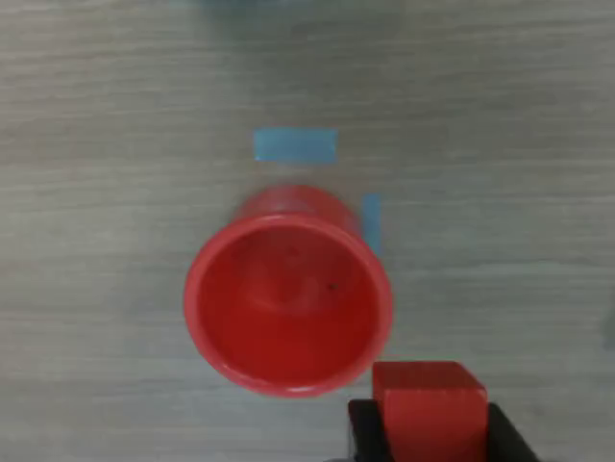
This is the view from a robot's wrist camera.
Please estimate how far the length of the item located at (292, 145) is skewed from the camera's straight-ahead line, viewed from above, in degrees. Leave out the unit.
85
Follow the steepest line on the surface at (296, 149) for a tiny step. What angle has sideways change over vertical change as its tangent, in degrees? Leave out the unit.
89
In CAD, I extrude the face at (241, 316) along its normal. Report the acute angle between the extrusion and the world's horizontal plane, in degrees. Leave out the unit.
2
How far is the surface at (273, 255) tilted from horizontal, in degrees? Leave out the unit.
3
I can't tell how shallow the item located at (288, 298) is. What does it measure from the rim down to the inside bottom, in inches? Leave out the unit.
2.8
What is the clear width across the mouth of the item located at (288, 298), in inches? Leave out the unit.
3.3
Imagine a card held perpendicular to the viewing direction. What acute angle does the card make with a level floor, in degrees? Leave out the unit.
21
